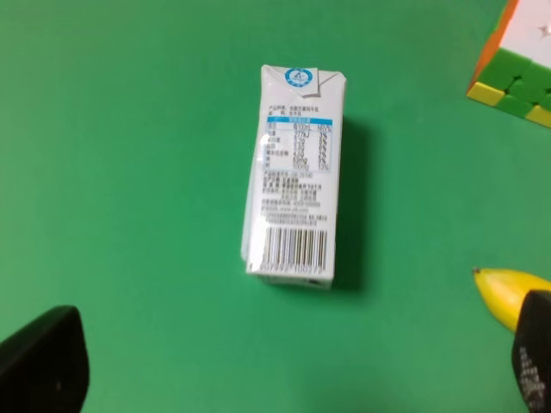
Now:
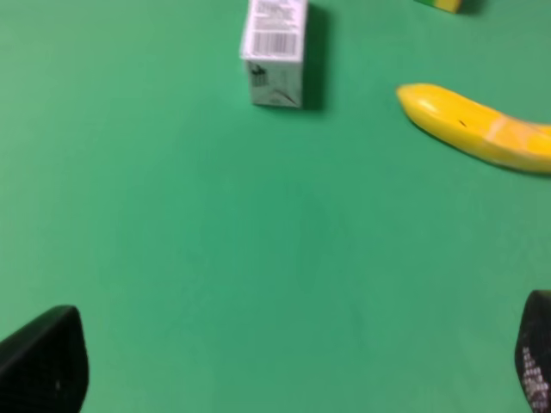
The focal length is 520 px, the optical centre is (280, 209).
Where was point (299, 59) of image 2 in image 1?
[329, 275]
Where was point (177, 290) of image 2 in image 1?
out of view
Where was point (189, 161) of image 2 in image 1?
[174, 379]
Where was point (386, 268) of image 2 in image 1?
out of view
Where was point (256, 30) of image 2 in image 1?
[265, 224]
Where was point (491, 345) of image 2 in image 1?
out of view
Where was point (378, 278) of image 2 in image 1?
out of view
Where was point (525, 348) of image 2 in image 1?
on the gripper
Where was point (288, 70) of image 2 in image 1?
[315, 281]
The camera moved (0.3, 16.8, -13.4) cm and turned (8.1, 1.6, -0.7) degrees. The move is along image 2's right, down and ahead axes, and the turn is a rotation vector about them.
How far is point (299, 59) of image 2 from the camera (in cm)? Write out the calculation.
In image 1: (329, 275)
Lens distortion: small
With the camera's turn undone = (329, 275) rotated by (-8.1, -1.6, 0.7) degrees = (314, 352)
Disparity in y = 352 - 59 = 293 px
Pixels from centre = 352 - 209 = 143 px
Depth = (focal length * move down - pixels from centre * move ahead) / disparity = (520 * 16.8 - 143 * (-13.4)) / 293 = (8736 - (-1916.2)) / 293 = 10652.2 / 293 = 36.4 cm
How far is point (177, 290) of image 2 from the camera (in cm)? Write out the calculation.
In image 1: out of view, so can't triangulate
Depth ≈ 36.7 cm
